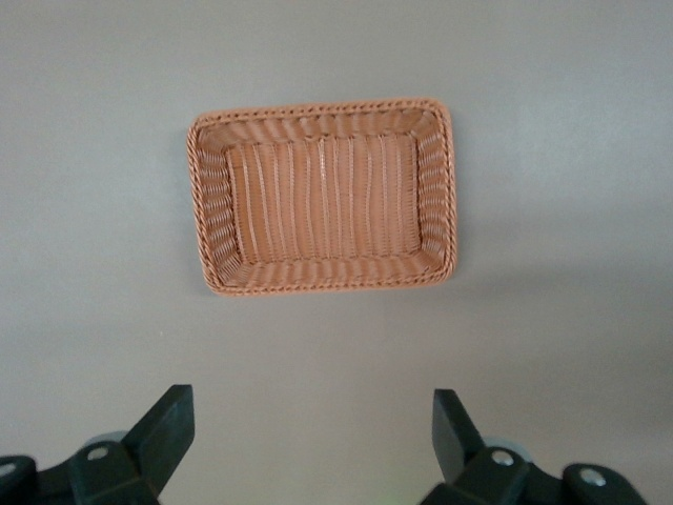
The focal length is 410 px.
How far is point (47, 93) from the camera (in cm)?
58.2
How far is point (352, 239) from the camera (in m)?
0.603
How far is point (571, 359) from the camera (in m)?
0.630
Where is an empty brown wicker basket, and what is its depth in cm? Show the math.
Pixel: (321, 107)
Opposite edges: (194, 205), (455, 190)
Span in pixels = sqrt((455 - 194)**2 + (205 - 190)**2) = 261 px
Physical span ~ 34.6 cm
Depth = focal length * physical span / span in pixels = 410 * 34.6 / 261 = 54.4 cm
